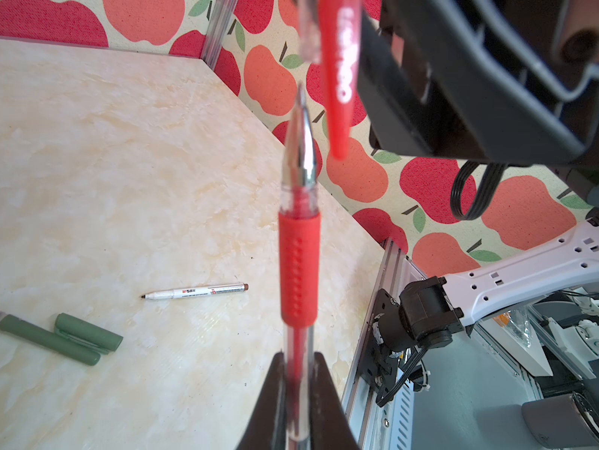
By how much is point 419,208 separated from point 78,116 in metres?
0.71

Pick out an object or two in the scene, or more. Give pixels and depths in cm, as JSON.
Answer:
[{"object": "red pen", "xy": [299, 273], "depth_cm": 6.2}]

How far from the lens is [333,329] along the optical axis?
421 mm

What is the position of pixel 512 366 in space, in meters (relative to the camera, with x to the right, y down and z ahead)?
(0.592, 0.368, 0.713)

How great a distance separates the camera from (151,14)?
21.58 inches

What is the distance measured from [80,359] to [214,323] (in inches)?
5.05

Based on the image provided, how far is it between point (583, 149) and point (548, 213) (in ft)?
2.23

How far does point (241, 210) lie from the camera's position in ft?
1.49

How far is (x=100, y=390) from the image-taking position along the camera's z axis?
0.23 meters

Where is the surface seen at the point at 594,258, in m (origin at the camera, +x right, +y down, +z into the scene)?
(0.363, 0.038, 0.314)

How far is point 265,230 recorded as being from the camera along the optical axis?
0.46 m

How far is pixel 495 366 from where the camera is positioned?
0.66 meters

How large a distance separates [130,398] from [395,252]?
0.64 metres

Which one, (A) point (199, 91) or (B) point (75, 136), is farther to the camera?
(A) point (199, 91)

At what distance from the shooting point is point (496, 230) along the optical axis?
60.9cm

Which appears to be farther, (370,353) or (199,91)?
(199,91)

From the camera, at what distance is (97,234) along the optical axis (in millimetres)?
296
